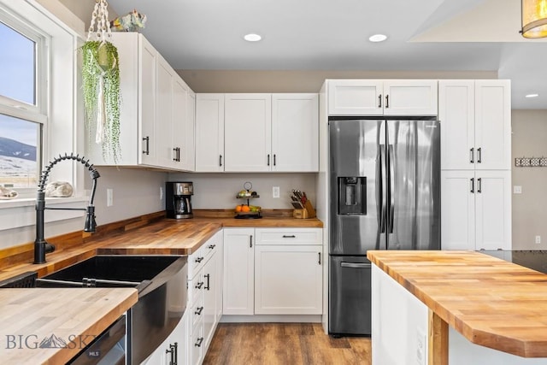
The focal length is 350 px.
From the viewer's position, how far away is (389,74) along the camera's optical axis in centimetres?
370

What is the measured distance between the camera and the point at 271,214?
3.66 metres

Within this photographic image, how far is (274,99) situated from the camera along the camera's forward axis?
3365mm

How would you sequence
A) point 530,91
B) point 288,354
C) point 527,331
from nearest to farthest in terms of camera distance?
point 527,331 < point 288,354 < point 530,91

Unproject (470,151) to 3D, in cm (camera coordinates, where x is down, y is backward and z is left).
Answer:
(-27, -303, -173)

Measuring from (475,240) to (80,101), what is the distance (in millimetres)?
3221

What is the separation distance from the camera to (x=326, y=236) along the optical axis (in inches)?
116

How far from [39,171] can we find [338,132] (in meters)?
2.09

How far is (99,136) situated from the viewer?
1879 millimetres

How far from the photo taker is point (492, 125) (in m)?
3.05

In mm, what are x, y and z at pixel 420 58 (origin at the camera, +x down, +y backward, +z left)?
(-1208, -3365, -1437)

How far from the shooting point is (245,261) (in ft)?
10.1

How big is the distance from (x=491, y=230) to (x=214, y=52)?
2.96 m

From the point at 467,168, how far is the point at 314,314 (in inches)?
74.3

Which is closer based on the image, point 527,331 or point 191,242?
point 527,331

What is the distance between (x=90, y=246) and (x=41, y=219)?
416 mm

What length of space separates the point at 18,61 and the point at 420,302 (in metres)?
2.09

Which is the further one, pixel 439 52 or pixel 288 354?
pixel 439 52

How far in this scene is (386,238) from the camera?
2.84 metres

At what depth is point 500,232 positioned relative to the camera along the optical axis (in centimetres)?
305

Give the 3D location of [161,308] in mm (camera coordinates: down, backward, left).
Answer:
(510, -1402, 453)

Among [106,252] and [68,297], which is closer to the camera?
[68,297]

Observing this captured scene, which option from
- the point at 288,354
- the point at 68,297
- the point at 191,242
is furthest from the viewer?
the point at 288,354
